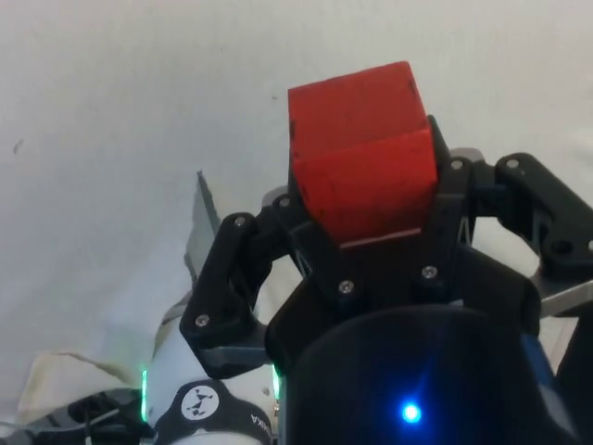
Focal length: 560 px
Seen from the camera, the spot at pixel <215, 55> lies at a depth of 18.0 in.
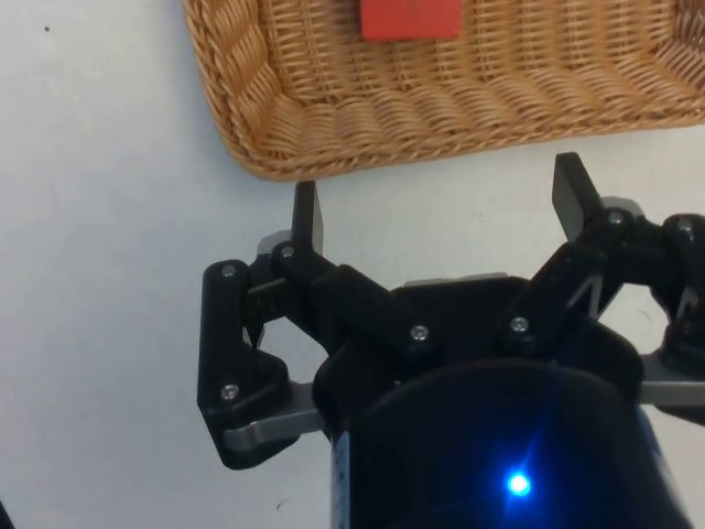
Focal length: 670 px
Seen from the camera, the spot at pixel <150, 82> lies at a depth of 16.4 in.
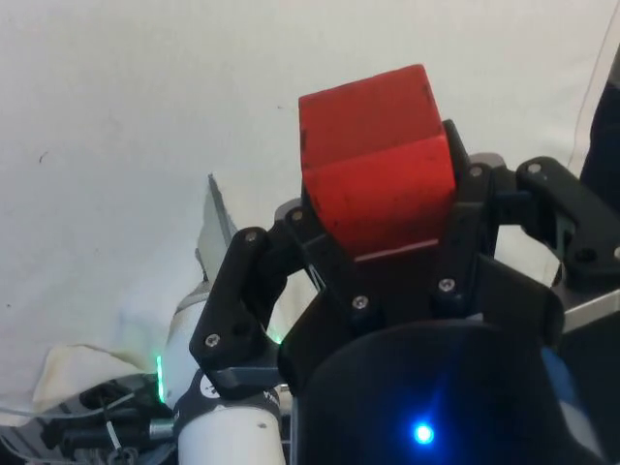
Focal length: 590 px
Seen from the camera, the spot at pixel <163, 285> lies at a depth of 26.7 in.
